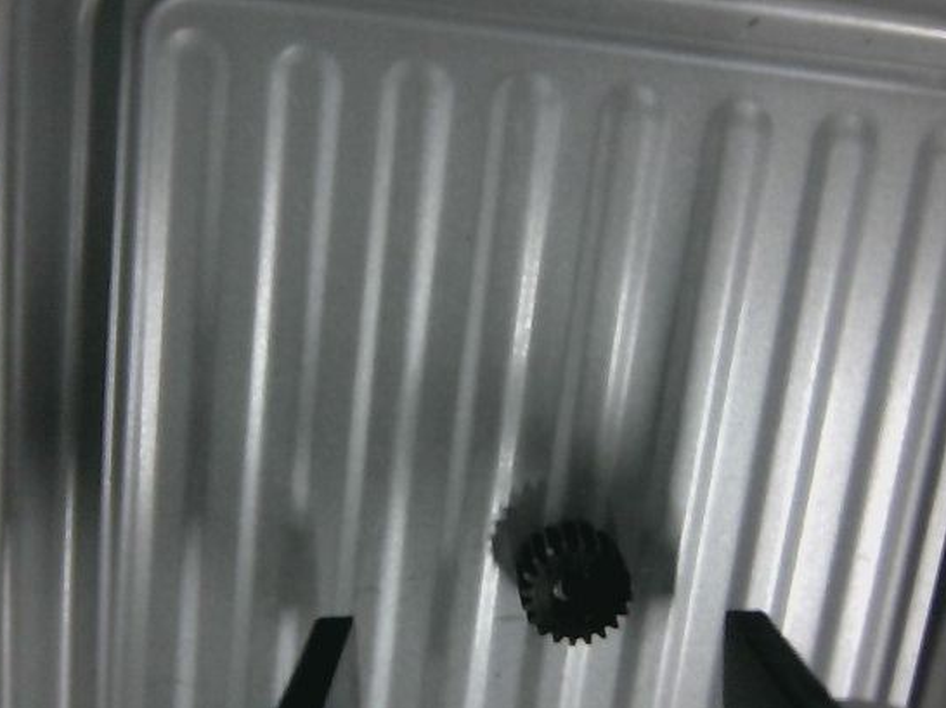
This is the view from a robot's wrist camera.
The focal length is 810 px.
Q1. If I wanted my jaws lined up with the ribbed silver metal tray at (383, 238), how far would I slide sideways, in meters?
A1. 0.030 m to the left

